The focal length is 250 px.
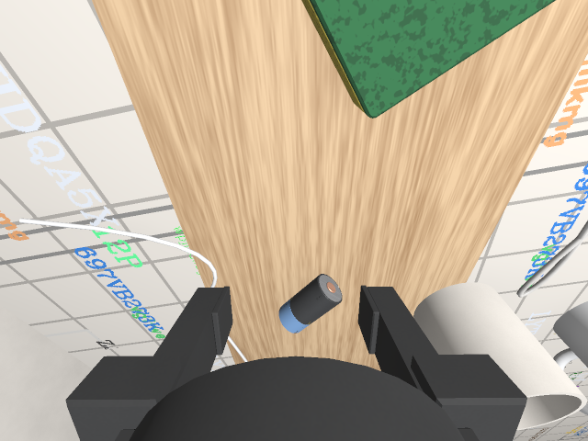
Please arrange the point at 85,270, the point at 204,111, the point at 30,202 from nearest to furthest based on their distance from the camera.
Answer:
the point at 204,111, the point at 30,202, the point at 85,270

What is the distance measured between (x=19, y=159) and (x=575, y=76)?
0.977ft

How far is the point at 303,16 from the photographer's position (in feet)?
0.355

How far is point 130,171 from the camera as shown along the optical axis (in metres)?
0.147

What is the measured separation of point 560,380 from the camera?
15.6 cm

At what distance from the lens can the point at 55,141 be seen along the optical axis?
0.136 m

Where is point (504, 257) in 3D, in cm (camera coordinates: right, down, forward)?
(16.9, 3.0, 20.1)

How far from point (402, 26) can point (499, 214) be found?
150 millimetres

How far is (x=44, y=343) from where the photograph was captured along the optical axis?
463 millimetres

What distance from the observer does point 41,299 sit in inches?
8.32

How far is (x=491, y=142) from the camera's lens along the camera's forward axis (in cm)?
14.4

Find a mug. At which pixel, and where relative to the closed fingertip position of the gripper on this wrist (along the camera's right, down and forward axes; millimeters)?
[506,341], offset (148, 45, 57)

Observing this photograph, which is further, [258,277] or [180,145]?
[258,277]

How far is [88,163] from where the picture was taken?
0.144 metres

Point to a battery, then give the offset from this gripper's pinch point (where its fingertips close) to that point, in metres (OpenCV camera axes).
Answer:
(310, 303), offset (0.012, 0.023, 0.072)

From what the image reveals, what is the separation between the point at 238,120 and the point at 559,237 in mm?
246

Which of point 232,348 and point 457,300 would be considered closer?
point 457,300

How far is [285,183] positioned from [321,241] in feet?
0.176

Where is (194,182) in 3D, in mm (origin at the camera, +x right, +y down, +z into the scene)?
(-60, -23, 152)
